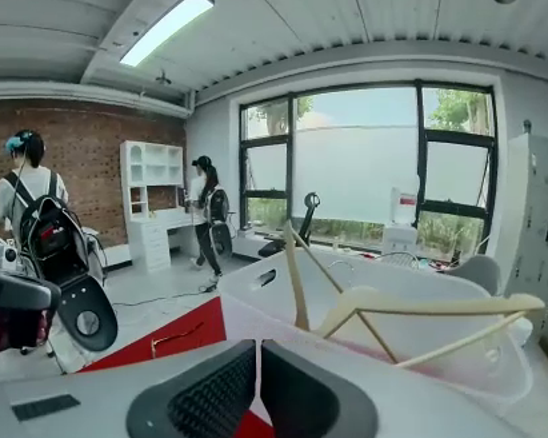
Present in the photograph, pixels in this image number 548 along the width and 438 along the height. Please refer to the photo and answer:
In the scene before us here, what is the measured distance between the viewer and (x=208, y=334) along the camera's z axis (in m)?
0.460

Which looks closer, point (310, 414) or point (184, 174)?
point (310, 414)

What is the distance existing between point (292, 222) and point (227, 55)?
2.596m

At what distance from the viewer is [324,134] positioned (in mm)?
2864

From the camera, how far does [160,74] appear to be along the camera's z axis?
2512mm

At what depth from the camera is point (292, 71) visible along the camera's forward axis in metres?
2.491

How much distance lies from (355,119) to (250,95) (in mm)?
1648

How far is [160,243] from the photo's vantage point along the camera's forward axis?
277.5 centimetres

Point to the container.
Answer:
(478, 362)

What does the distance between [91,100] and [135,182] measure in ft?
4.746

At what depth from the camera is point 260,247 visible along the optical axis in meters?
3.228

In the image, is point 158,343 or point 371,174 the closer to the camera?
point 158,343

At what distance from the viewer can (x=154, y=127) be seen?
10.377 ft

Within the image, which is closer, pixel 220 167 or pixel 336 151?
pixel 336 151

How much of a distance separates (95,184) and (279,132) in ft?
9.710

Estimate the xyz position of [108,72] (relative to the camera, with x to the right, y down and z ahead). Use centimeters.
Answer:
(-227.3, -217.0, 204.8)

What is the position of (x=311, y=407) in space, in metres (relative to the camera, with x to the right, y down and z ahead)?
(0.017, 0.075, 0.062)

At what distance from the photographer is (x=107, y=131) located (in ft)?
8.142
